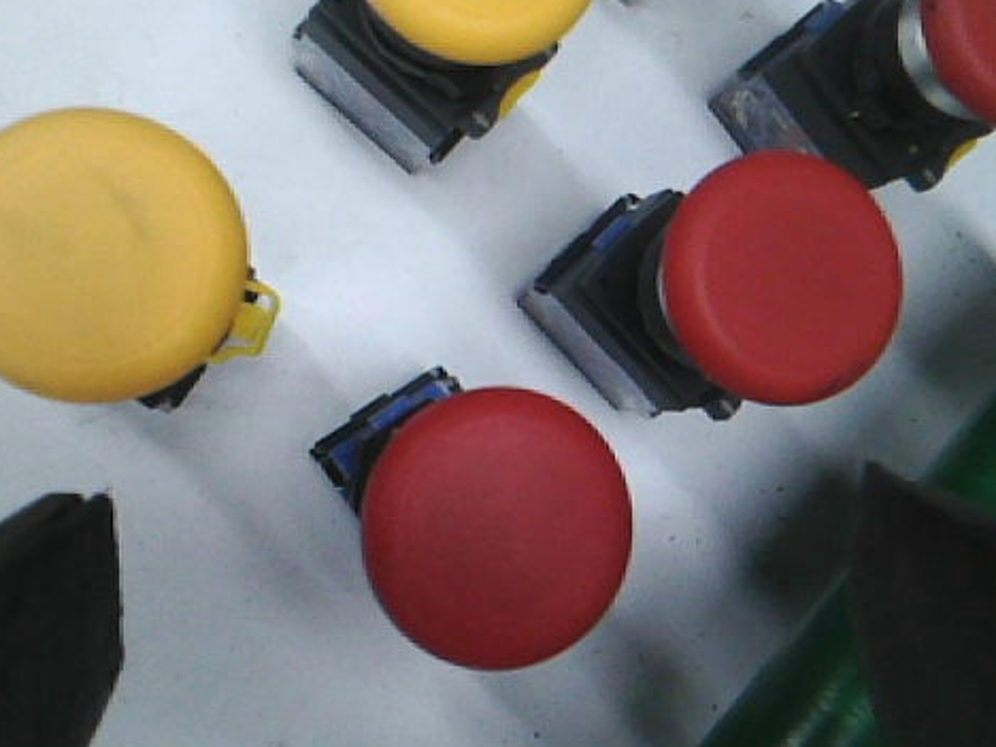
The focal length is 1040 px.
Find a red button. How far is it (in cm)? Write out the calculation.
Position in the image: (499, 522)
Edge pixels: (496, 388), (496, 667)
Apparent size = 667 - 388 = 279 px
True size ≈ 3.7 cm
Depth = focal length * true size / apparent size = 1040 * 3.7 / 279 = 13.8 cm
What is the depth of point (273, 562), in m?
0.208
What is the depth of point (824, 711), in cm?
15.9
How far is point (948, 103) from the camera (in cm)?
17.7
